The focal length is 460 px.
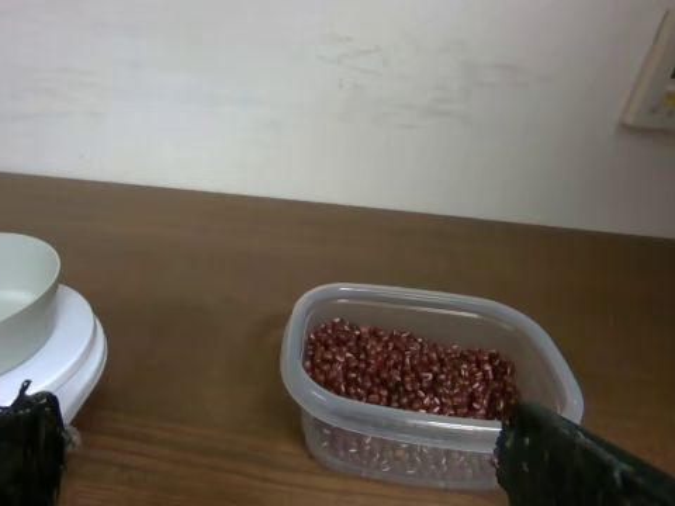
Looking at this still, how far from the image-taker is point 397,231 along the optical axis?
0.580 metres

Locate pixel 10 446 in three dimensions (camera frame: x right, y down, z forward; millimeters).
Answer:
(-55, 33, 71)

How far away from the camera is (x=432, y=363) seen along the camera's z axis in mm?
296

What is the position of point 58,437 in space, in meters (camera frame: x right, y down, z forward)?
(-0.057, 0.038, 0.087)

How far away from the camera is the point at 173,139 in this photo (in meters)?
0.585

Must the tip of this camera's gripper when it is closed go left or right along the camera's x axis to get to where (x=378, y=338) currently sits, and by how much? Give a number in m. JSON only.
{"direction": "right", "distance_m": 0.037}

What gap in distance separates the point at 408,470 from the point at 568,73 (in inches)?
19.29

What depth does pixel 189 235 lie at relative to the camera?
507 millimetres

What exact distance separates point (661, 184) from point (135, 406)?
0.655 metres

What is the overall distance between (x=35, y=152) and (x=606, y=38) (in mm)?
723

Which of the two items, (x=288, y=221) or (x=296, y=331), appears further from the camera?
(x=288, y=221)

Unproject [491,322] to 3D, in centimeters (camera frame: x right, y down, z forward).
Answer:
(10.2, 4.7, 31.9)

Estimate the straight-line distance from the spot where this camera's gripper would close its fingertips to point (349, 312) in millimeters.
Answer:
227

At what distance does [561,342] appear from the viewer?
42.0 cm

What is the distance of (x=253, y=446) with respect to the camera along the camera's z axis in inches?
11.11

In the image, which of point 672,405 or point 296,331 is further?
point 672,405

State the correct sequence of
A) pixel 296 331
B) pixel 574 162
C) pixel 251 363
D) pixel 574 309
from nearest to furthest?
pixel 296 331
pixel 251 363
pixel 574 309
pixel 574 162

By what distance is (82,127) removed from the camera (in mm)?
576

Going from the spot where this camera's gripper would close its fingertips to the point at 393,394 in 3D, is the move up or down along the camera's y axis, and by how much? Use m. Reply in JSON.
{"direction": "down", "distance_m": 0.047}

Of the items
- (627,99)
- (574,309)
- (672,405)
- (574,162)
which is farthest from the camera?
(574,162)

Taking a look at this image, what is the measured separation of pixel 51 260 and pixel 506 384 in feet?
1.009

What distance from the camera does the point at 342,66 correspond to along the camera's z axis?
1.785ft

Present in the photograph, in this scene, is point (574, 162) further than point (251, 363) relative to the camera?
Yes

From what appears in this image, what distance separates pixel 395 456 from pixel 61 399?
0.652 feet

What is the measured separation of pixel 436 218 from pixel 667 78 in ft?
0.934

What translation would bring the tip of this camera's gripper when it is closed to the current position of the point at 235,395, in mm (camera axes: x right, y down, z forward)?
(-62, 66, 221)

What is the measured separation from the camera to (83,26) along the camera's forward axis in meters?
0.519
